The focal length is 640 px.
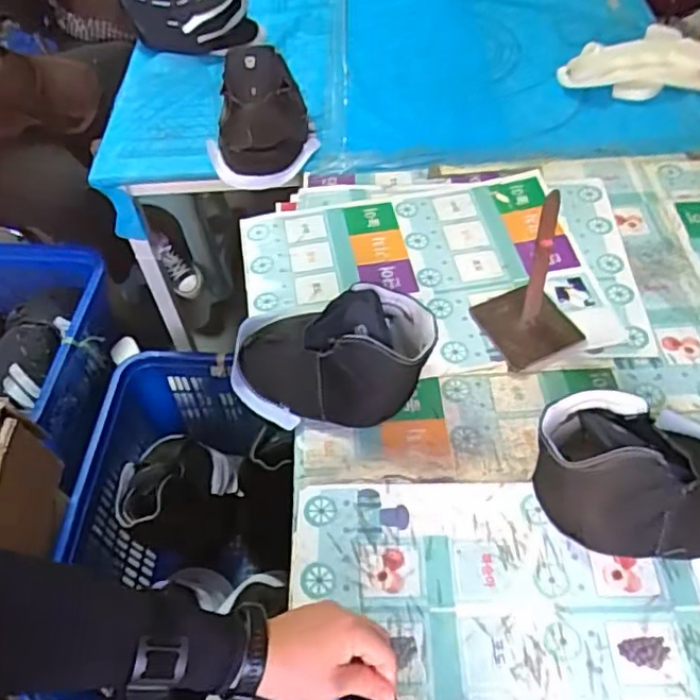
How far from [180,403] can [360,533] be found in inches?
34.68

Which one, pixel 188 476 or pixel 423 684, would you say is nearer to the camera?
pixel 423 684

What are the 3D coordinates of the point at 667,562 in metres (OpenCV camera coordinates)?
(0.353, 0.236, 0.719)

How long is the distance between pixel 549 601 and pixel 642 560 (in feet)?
0.38

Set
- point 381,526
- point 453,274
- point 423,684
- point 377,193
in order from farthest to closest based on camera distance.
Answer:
point 377,193 → point 453,274 → point 381,526 → point 423,684

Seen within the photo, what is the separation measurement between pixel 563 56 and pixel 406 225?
71.6 centimetres

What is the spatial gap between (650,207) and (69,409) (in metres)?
1.30

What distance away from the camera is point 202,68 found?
1413 mm

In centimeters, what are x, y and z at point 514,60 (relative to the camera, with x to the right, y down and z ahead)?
(36.0, -63.6, 142.3)

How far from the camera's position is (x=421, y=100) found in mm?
1352

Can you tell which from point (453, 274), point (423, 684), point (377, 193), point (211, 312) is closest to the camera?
point (423, 684)

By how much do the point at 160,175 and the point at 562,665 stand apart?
1.03m

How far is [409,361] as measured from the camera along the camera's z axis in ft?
2.61

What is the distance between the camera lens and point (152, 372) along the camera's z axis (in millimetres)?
1419

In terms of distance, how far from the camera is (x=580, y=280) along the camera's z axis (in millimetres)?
1013

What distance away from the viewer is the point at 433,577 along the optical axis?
0.73m

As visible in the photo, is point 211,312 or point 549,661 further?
point 211,312

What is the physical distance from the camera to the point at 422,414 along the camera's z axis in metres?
0.87

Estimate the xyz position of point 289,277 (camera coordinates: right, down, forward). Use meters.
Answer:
(-0.097, -0.115, 1.022)

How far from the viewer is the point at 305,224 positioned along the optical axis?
1089mm

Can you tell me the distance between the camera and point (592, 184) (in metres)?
1.16

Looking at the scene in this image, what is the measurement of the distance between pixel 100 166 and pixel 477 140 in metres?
0.73

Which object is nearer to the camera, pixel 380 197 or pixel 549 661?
pixel 549 661
